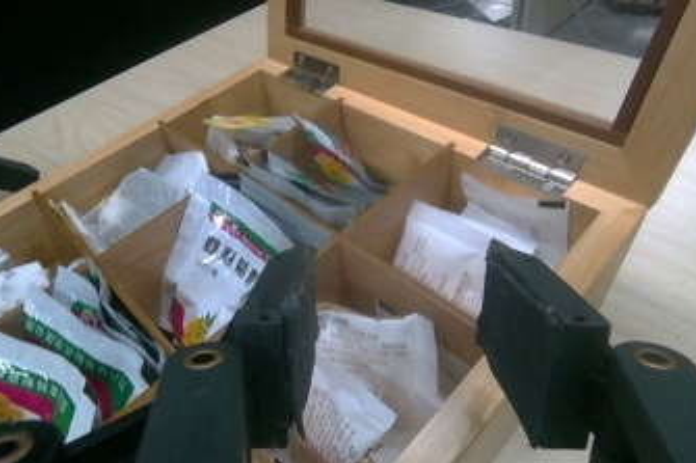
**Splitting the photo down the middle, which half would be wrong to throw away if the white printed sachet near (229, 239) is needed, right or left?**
Left.

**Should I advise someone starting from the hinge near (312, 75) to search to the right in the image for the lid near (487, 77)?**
Yes.

